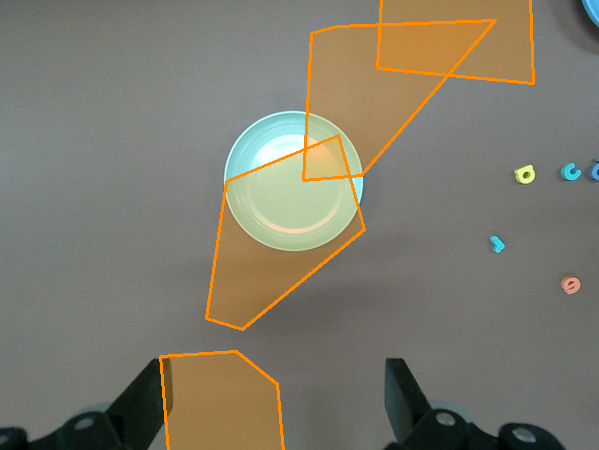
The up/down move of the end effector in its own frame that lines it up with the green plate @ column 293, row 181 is 0.099 m up.
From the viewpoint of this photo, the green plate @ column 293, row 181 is 0.533 m away.
